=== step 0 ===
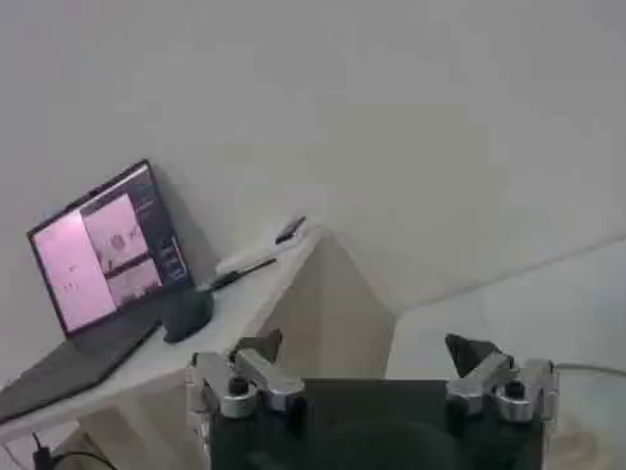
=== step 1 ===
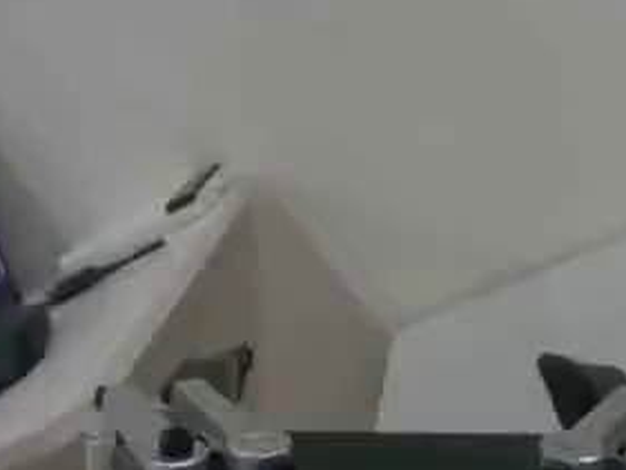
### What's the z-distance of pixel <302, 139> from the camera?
Close to 680 millimeters.

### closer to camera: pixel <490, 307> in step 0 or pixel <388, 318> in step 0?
That's pixel <490, 307> in step 0.

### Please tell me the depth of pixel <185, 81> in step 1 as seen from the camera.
About 679 millimeters.

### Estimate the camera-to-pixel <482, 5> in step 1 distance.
It's about 595 millimeters away.

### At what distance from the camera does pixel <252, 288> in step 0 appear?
It's 583 millimeters away.

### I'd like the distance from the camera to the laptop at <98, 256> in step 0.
About 832 millimeters.

